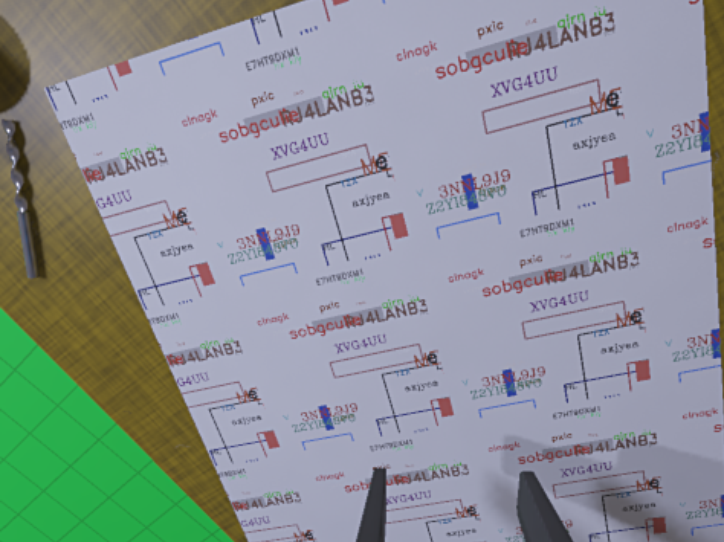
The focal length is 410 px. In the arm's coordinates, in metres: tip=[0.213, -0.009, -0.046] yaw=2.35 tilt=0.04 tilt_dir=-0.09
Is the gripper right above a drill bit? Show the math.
Drill bit: pixel (22, 202)
Going straight down, the gripper lands at: (444, 411)
Error right in the image ≈ -0.158 m
Error up in the image ≈ 0.084 m
Image right, in the arm's axes = (cos(yaw), sin(yaw)) = (cos(2.35), sin(2.35)) = (-0.703, 0.711)
Image up, in the arm's axes = (-sin(yaw), cos(yaw)) = (-0.711, -0.703)
Move = error right · image right + error up · image up = -0.158 · (-0.703, 0.711) + 0.084 · (-0.711, -0.703) = (0.051, -0.171) m
Target = tip + move = (0.213, -0.009) + (0.051, -0.171) = (0.264, -0.180) m
Distance to move = √(0.051² + (-0.171)²) = 0.178 m
Lined up (within 0.02 m)? 0.178 ≥ 0.02, so no
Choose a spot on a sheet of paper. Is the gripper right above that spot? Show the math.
Sheet of paper: pixel (433, 264)
Going straight down, the gripper lands at: (444, 411)
Error right in the image ≈ -0.006 m
Error up in the image ≈ 0.062 m
Image right, in the arm's axes = (cos(yaw), sin(yaw)) = (cos(2.35), sin(2.35)) = (-0.703, 0.711)
Image up, in the arm's axes = (-sin(yaw), cos(yaw)) = (-0.711, -0.703)
Move = error right · image right + error up · image up = -0.006 · (-0.703, 0.711) + 0.062 · (-0.711, -0.703) = (-0.040, -0.048) m
Target = tip + move = (0.213, -0.009) + (-0.040, -0.048) = (0.173, -0.057) m
Distance to move = √((-0.040)² + (-0.048)²) = 0.062 m
Lined up (within 0.02 m)? 0.062 ≥ 0.02, so no
